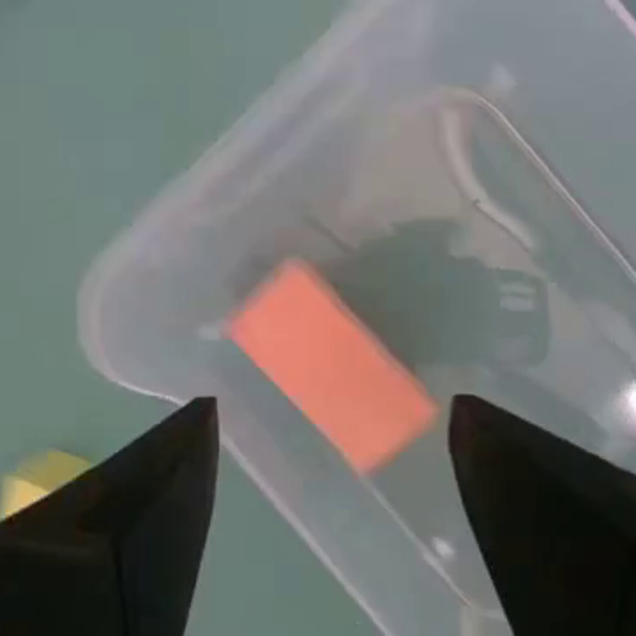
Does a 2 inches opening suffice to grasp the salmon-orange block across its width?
yes
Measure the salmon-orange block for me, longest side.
about 2.6 inches
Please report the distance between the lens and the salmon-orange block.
about 6.9 inches
